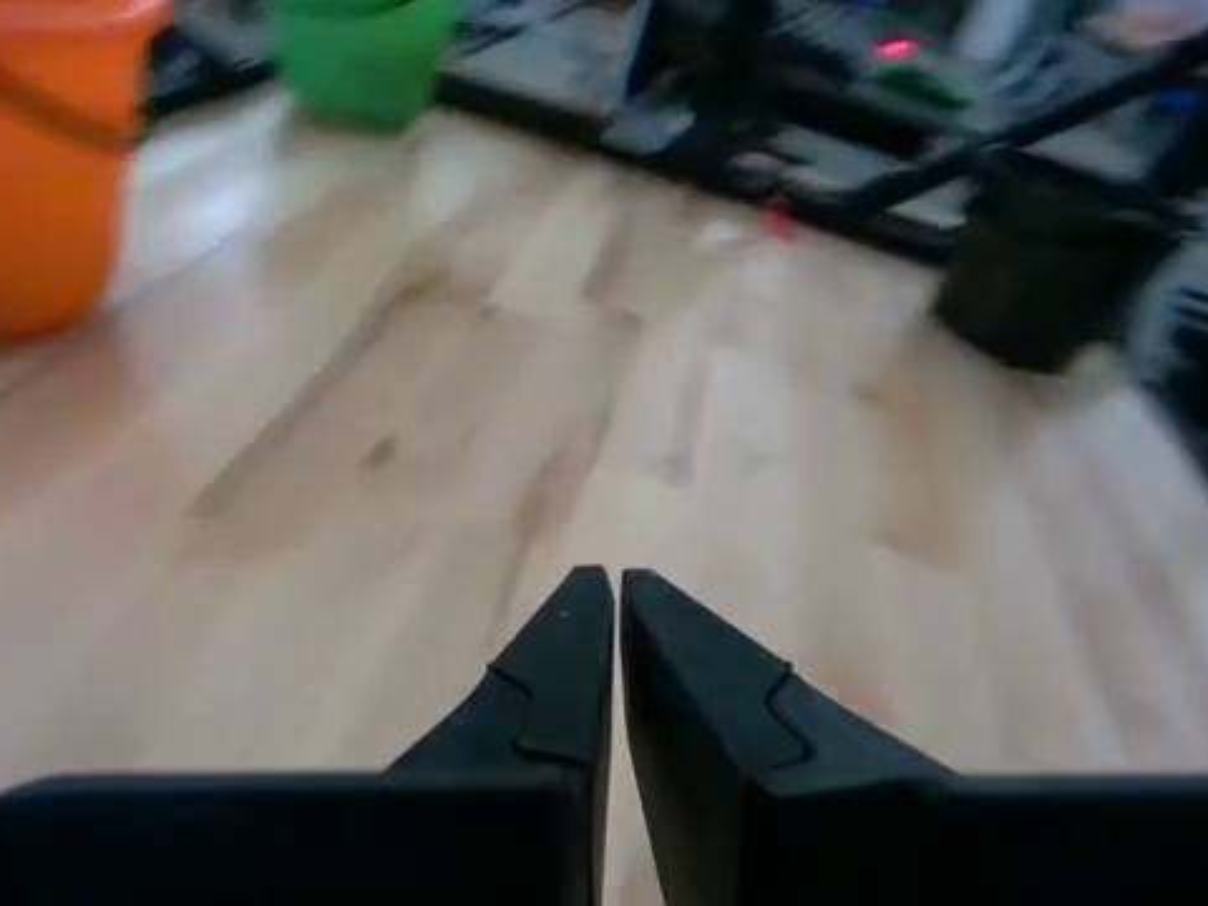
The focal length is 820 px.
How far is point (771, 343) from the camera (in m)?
0.496
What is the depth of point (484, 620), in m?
0.280
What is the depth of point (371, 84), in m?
0.607
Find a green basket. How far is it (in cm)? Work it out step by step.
Location: (361, 46)
Endpoints: (283, 65), (436, 65)
Size in the image = 436 - 283 = 153 px
True size ≈ 11.5 cm
Distance from the camera = focal length · true size / size in the image = 820 · 11.5 / 153 = 61.6 cm
